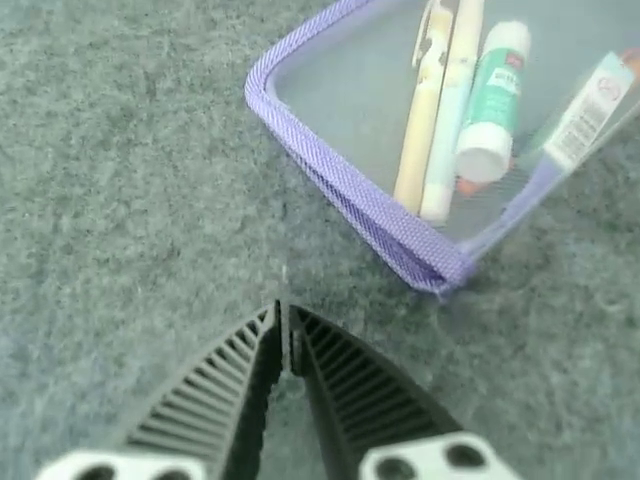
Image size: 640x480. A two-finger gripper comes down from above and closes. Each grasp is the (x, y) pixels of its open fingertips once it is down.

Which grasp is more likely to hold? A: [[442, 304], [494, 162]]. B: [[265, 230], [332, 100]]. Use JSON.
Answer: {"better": "B", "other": "off_balance"}

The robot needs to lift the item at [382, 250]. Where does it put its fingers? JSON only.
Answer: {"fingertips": [[280, 196], [352, 157]]}

